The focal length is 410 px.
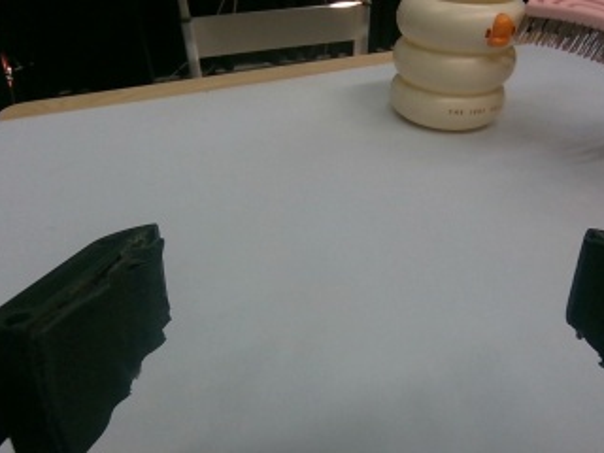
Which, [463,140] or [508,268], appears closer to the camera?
[508,268]

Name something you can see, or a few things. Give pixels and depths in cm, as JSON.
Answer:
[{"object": "holder", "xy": [452, 61], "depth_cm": 30.9}]

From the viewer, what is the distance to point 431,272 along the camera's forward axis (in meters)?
0.22

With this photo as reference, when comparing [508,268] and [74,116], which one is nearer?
[508,268]

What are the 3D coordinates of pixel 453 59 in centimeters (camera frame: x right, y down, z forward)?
(11.8, -12.9, 30.9)

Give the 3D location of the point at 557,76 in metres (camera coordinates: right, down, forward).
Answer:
(0.295, -0.173, 0.450)

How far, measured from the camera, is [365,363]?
0.595ft

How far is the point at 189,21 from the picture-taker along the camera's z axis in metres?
1.57

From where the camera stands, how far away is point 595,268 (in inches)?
3.10

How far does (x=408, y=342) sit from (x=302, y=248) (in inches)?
3.26

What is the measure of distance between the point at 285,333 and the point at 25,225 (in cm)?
18.4

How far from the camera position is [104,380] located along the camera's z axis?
0.07 metres

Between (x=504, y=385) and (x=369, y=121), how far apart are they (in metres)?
0.26

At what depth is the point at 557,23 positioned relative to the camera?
28.1cm

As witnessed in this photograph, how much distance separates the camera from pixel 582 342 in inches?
7.24

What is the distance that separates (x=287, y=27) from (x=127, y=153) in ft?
5.21

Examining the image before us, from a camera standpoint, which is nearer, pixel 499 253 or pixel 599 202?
pixel 499 253

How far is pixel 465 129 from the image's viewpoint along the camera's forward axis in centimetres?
34.2
